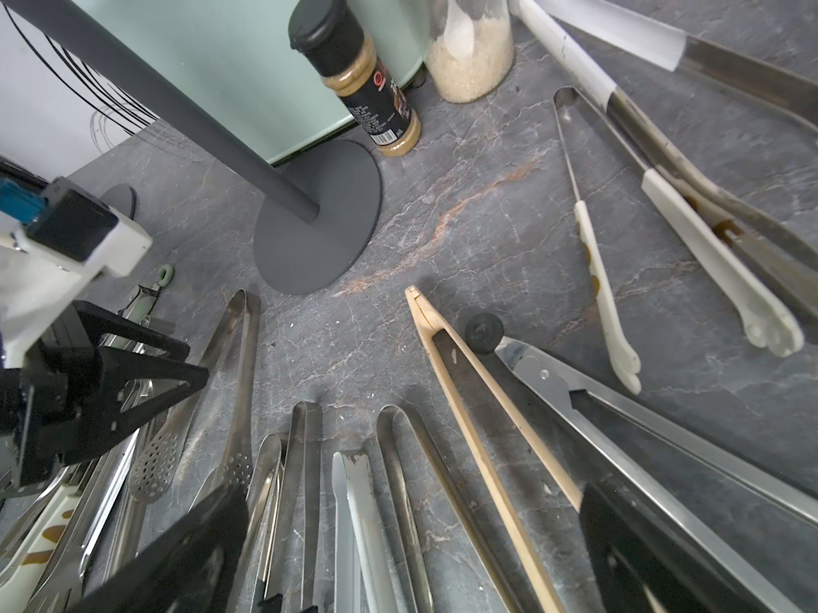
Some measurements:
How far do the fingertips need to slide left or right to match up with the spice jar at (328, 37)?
4.9 cm left
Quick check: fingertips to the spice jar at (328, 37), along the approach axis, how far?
around 17.2 cm
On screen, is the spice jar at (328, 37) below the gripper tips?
no
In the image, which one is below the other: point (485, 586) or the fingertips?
point (485, 586)
